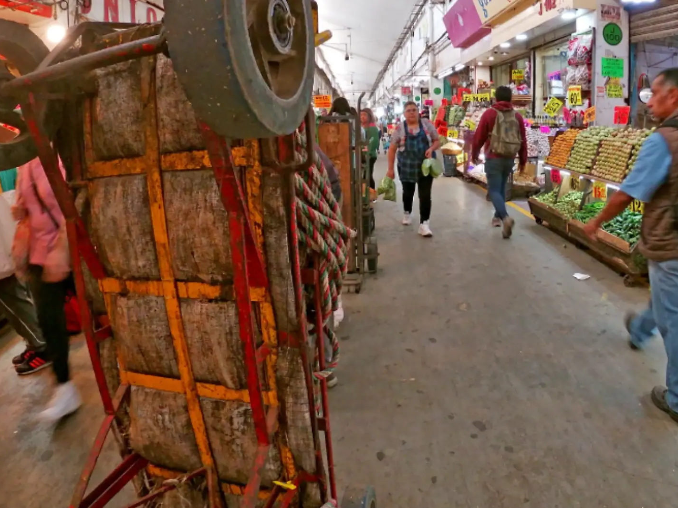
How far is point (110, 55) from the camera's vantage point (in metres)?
1.20

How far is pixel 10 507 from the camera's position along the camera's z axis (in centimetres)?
260

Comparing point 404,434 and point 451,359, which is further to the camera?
point 451,359

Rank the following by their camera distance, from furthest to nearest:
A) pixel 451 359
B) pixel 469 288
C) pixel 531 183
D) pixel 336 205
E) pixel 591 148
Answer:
pixel 531 183 → pixel 591 148 → pixel 469 288 → pixel 451 359 → pixel 336 205

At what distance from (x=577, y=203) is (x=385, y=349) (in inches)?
169

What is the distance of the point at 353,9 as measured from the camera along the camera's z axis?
16.7m

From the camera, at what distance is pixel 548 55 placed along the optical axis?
36.1 feet

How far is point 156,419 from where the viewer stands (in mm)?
1859

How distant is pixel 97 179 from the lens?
68.5 inches

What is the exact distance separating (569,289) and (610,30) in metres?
4.31

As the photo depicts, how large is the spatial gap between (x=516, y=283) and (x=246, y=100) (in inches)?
181

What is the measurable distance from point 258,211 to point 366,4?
16421 millimetres

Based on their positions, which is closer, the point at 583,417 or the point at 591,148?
the point at 583,417

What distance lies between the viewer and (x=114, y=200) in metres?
1.70

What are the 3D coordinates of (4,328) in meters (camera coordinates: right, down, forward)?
(-3.05, 0.68, 4.93)

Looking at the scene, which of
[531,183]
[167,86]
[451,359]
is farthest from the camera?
[531,183]

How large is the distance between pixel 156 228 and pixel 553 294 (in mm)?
4109

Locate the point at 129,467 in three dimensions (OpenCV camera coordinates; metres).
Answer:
(-0.76, 0.77, 1.94)

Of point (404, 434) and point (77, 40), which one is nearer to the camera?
point (77, 40)

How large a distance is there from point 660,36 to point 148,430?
747 centimetres

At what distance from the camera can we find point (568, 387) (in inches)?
129

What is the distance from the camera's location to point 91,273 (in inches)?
71.2

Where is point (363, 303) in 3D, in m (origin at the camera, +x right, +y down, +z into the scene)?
(0.23, 0.46, 4.91)
